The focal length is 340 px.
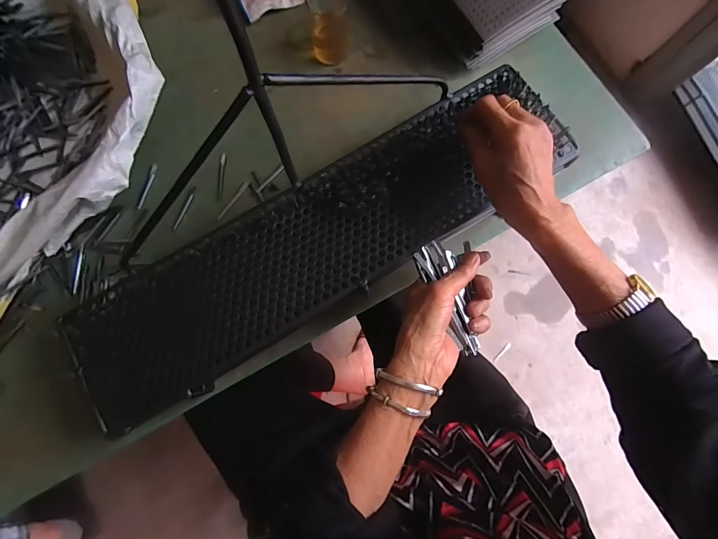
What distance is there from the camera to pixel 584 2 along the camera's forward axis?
1.132m

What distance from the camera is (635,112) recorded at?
1.181 meters

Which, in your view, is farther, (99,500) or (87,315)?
(99,500)

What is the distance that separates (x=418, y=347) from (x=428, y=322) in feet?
0.074

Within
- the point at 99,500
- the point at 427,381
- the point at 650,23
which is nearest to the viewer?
the point at 427,381

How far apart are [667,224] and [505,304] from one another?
0.605 meters

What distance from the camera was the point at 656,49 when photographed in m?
1.052

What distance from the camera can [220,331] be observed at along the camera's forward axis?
375 mm

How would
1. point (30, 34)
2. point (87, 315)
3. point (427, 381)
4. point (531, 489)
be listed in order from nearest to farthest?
point (427, 381)
point (531, 489)
point (87, 315)
point (30, 34)

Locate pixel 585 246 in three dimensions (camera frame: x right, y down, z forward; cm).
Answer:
(20.9, -2.1, 31.3)

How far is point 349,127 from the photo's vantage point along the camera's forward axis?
484mm

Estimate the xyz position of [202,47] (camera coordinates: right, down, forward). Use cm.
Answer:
(-22.0, -31.2, 47.9)

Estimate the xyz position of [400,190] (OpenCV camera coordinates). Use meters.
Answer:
(0.047, -0.090, 0.384)

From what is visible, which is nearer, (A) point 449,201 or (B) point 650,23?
(A) point 449,201

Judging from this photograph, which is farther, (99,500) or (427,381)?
(99,500)

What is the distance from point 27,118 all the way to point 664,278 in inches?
61.17

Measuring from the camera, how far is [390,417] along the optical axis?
28.3 cm

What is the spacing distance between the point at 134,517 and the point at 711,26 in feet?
6.716

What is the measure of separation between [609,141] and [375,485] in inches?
21.09

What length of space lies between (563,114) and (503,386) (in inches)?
15.73

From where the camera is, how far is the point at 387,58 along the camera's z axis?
513mm

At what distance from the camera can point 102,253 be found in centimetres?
45.2

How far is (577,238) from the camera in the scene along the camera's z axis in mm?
314
